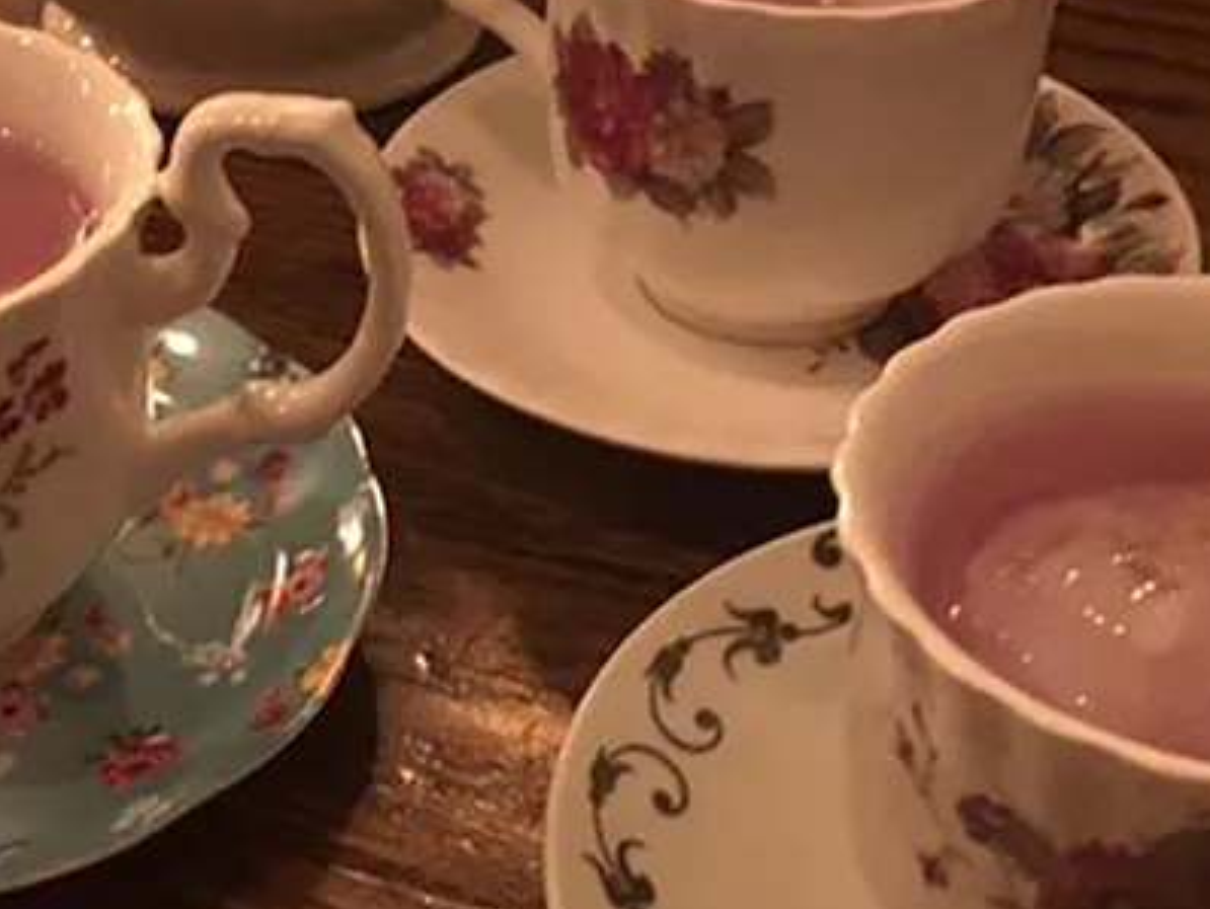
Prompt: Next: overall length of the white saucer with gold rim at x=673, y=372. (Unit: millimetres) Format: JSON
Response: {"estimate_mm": 125}

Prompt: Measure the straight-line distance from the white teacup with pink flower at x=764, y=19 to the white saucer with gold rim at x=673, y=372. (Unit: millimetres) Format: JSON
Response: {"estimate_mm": 65}

